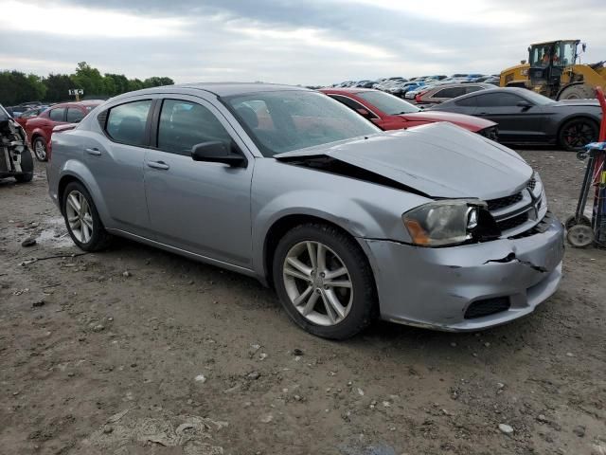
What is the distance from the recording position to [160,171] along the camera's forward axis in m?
4.12

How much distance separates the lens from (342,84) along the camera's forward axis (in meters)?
66.4

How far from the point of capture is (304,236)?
3232mm

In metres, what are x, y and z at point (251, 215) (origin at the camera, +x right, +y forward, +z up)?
(-0.35, 3.50, 0.08)

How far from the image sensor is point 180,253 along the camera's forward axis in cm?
422

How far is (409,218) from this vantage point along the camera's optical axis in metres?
2.81

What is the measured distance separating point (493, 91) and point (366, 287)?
33.5 ft

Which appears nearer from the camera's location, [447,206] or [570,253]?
[447,206]

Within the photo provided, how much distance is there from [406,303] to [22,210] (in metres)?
6.81

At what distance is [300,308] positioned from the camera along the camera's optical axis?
135 inches

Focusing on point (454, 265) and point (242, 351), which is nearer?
point (454, 265)

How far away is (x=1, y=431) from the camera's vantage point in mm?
2590

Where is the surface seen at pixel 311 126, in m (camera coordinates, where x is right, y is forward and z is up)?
(0.06, 4.04, 0.79)

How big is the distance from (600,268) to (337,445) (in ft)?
10.3

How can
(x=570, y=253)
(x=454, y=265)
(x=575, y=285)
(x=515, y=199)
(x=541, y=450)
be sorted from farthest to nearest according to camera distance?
(x=570, y=253)
(x=575, y=285)
(x=515, y=199)
(x=454, y=265)
(x=541, y=450)

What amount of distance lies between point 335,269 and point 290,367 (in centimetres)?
66

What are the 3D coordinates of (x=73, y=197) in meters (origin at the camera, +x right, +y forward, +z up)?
(-2.33, 5.23, 0.30)

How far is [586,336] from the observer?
327cm

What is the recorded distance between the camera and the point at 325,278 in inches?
127

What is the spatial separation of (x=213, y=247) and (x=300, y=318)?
899 millimetres

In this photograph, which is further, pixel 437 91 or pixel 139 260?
pixel 437 91

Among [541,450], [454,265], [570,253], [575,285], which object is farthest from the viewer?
[570,253]

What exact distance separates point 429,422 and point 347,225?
1.13m
